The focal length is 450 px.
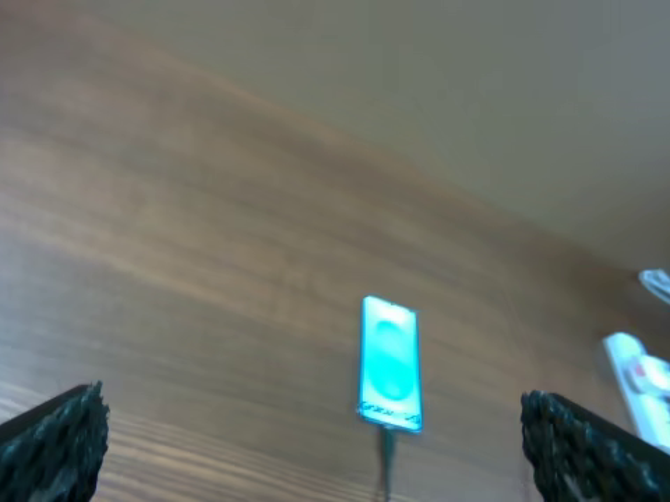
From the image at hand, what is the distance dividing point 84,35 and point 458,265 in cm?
58.2

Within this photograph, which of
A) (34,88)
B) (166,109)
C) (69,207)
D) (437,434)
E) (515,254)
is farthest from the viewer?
(515,254)

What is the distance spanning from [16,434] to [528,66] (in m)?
0.70

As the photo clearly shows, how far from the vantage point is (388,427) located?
431mm

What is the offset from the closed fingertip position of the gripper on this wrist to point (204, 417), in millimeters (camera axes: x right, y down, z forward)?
(-102, 100, 266)

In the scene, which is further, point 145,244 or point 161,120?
point 161,120

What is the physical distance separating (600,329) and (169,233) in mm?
647

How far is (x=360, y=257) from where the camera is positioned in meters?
0.56

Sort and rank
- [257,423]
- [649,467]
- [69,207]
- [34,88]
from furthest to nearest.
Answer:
[34,88], [69,207], [257,423], [649,467]

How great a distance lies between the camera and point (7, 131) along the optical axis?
1.428ft

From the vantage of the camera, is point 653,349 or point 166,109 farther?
point 653,349

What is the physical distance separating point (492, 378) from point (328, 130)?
0.42 metres

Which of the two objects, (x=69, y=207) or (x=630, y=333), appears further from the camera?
(x=630, y=333)

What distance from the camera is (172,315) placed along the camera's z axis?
15.76 inches

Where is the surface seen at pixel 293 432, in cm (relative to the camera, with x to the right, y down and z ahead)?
(-3.5, 15.7, 38.7)

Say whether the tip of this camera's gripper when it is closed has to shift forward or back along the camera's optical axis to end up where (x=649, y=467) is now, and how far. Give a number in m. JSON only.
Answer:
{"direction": "back", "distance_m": 0.029}

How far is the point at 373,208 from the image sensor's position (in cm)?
62.9

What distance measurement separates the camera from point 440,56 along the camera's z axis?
2.045 ft

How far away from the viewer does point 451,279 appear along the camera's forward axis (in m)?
0.61

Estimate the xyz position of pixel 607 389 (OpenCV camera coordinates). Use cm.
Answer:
(37.5, 19.1, 62.4)

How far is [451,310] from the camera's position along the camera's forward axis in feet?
1.89

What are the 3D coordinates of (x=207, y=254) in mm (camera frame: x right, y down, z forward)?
(-129, 4, 456)

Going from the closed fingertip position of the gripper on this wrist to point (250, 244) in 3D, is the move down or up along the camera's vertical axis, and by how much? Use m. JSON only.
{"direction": "up", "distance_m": 0.041}

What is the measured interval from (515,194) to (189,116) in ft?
1.80

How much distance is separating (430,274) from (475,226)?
0.17 m

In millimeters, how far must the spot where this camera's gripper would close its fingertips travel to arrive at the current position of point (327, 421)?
334

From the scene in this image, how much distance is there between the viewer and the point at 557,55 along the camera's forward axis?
61.2cm
